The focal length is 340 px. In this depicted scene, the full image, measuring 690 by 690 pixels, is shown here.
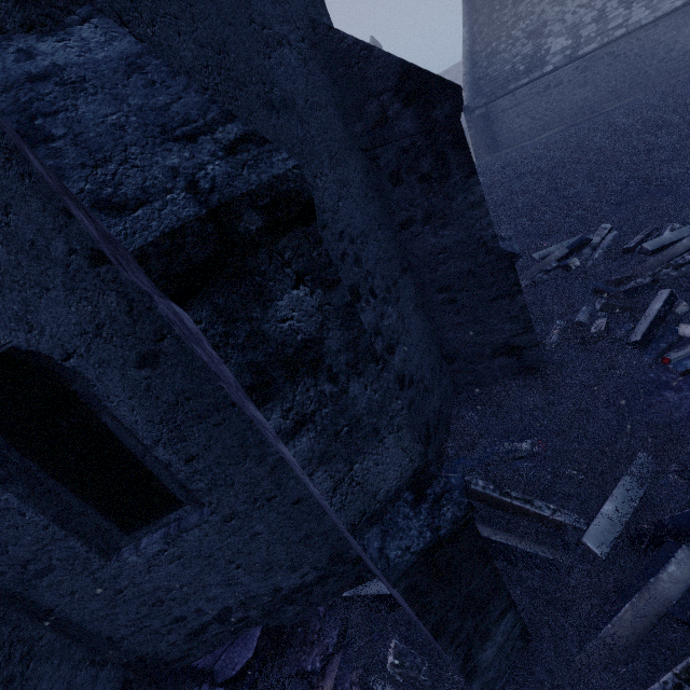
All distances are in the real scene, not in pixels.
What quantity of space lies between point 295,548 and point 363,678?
1.30 metres

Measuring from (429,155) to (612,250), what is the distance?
4.87 meters

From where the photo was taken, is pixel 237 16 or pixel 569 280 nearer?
pixel 237 16

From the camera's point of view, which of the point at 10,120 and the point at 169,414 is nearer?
the point at 10,120

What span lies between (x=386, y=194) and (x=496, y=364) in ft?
9.31

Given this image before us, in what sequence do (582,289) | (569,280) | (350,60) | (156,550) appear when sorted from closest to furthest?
(156,550) < (350,60) < (582,289) < (569,280)

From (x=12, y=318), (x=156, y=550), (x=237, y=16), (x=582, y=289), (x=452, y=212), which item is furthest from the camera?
(x=582, y=289)

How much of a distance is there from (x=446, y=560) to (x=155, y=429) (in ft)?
6.96

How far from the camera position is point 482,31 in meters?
21.3

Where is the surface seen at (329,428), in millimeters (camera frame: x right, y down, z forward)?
(-75, 401, 1654)

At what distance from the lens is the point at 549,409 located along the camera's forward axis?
4.52m

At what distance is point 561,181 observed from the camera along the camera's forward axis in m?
11.1

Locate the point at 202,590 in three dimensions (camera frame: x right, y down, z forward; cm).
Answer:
(-134, 230, 324)

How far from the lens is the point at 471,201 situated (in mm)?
3857

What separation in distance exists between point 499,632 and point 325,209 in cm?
359

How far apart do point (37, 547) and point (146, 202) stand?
3106 millimetres

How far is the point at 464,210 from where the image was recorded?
3920 millimetres

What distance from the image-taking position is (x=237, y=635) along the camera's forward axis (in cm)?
361

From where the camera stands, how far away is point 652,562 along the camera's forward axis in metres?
2.69

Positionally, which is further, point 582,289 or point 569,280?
point 569,280

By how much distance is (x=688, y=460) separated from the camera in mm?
3199

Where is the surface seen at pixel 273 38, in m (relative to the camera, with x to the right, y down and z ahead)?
(-0.58, -2.48, 2.79)

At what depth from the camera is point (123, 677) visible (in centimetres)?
332
